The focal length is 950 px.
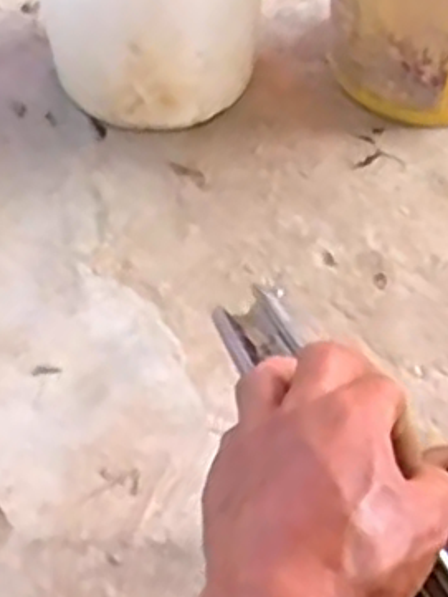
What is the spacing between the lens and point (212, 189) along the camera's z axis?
1181mm

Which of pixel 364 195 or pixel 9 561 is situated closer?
pixel 9 561

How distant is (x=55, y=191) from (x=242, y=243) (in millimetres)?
235

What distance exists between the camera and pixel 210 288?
3.513 ft

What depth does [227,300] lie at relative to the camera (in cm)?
106.1

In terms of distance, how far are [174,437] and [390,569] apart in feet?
2.108

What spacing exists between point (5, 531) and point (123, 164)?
0.459m

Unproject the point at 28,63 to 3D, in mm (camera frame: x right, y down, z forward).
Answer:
(-266, -320, 1291)

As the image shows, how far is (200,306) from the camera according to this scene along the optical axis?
3.429 feet

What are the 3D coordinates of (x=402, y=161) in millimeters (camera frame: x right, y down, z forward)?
(233, -178, 1212)

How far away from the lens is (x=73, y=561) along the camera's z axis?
0.940 meters

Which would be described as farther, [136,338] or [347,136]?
[347,136]

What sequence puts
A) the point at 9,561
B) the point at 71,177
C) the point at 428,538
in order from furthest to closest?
1. the point at 71,177
2. the point at 9,561
3. the point at 428,538

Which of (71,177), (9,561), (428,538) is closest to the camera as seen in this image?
(428,538)

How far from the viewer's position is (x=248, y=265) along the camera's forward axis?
3.692 feet

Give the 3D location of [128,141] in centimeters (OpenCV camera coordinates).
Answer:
(-12.3, -20.2, 121.8)

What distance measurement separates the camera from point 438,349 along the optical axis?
104.7 centimetres

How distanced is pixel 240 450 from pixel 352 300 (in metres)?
0.682

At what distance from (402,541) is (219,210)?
0.821 m

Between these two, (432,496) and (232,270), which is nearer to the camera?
(432,496)

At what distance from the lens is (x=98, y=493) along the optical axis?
38.30 inches

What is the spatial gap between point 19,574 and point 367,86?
28.23 inches

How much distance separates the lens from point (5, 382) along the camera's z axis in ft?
3.412
